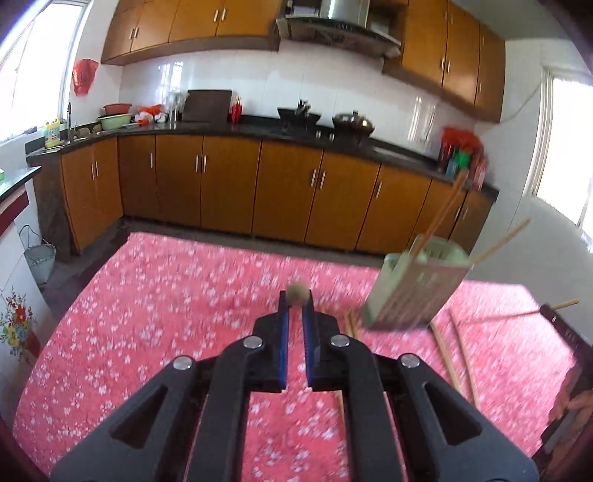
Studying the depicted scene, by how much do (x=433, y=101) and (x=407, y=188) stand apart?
106.0cm

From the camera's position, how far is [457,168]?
156.4cm

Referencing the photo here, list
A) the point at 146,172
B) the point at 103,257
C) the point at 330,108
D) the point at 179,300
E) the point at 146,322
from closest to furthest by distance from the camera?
the point at 146,322 → the point at 179,300 → the point at 103,257 → the point at 146,172 → the point at 330,108

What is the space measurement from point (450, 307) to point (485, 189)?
1798 millimetres

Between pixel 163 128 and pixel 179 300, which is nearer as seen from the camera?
pixel 179 300

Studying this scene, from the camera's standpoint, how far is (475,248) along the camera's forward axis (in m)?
1.577

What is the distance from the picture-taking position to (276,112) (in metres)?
1.642

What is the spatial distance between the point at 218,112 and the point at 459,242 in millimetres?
2292

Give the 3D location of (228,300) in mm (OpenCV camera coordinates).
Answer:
(-98, 85, 321)

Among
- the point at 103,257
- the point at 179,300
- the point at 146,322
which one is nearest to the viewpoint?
the point at 146,322

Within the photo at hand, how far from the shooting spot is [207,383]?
0.064m

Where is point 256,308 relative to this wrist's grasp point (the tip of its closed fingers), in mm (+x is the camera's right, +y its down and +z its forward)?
(-56, 61, 189)

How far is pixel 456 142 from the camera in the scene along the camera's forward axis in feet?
4.893

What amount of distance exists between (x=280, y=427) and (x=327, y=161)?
1341 millimetres

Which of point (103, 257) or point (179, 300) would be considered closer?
point (179, 300)

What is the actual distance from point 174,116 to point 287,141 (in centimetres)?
113.8

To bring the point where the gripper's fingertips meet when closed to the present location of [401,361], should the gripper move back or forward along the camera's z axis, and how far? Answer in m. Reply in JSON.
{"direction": "back", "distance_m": 0.066}

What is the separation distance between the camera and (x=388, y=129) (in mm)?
1683

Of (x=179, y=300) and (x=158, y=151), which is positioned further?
(x=158, y=151)

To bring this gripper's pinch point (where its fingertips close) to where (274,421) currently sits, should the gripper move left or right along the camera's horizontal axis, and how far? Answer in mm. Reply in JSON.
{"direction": "left", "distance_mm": 21}

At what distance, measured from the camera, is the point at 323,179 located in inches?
54.15

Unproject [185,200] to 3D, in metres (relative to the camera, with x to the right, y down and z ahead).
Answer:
(-0.762, -0.296, 1.448)

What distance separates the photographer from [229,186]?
1.403m

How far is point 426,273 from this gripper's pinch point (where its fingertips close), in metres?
0.209

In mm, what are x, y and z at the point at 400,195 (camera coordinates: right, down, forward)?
(717, -315, 1411)

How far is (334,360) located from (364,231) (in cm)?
157.5

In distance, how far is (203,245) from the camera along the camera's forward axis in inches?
16.59
